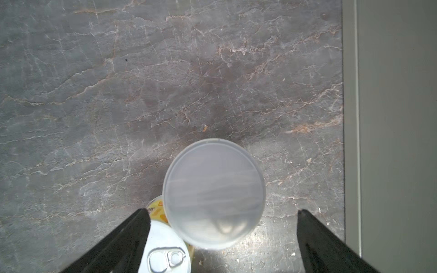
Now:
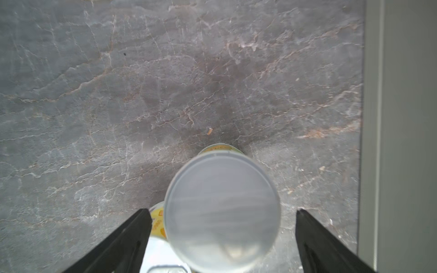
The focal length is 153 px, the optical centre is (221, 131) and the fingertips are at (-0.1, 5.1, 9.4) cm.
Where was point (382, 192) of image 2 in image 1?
[362, 179]
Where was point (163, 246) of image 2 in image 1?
[163, 229]
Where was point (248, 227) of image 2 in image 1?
[237, 205]
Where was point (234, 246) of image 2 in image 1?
[225, 222]
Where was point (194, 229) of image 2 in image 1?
[190, 208]
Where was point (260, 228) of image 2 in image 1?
[247, 205]
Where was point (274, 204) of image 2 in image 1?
[259, 184]
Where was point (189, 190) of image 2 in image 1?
[185, 174]
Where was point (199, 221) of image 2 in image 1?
[194, 200]
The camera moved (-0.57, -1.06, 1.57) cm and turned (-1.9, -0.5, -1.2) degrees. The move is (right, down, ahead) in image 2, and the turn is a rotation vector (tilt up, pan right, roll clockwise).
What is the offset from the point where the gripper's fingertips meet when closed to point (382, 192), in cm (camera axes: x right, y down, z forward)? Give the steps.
In image 1: (362, 179)
Lens distortion: small
With the camera's turn undone = (362, 179) rotated by (1.9, 0.5, 1.2) degrees = (362, 177)
Disparity in x = 362 − 382 = -20 px
Pixels from centre = 362 − 221 = 141 px
Depth = (focal length × move right − pixels from centre × move ahead) ÷ disparity = (153 × (-0.57) − 141 × 1.57) ÷ (-20) = (-87.21 − 221.37) ÷ (-20) = -308.58 ÷ (-20) = 15.4 cm
Right of the camera ≈ 16.2 cm
Down from the camera ≈ 5.7 cm
Offset = (right, down, depth) − fingertips = (16.2, 5.7, 15.4) − (-0.1, 5.1, 9.4) = (16.3, 0.6, 6.0) cm
Between the fingers? no
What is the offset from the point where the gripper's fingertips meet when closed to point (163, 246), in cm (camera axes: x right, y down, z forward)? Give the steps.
In image 1: (163, 229)
Lens distortion: small
With the camera's turn undone = (163, 229) rotated by (1.9, 0.5, 1.2) degrees = (164, 221)
Disparity in y = 221 − 246 = -25 px
Pixels from centre = 221 − 131 = 90 px
Depth = (focal length × move down − pixels from centre × move ahead) ÷ disparity = (153 × (-1.06) − 90 × 1.57) ÷ (-25) = (-162.18 − 141.3) ÷ (-25) = -303.48 ÷ (-25) = 12.1 cm
Right of the camera ≈ -4.6 cm
Down from the camera ≈ 8.5 cm
Offset = (right, down, depth) − fingertips = (-4.6, 8.5, 12.1) − (-0.1, 5.1, 9.4) = (-4.5, 3.4, 2.7) cm
Between the fingers? no
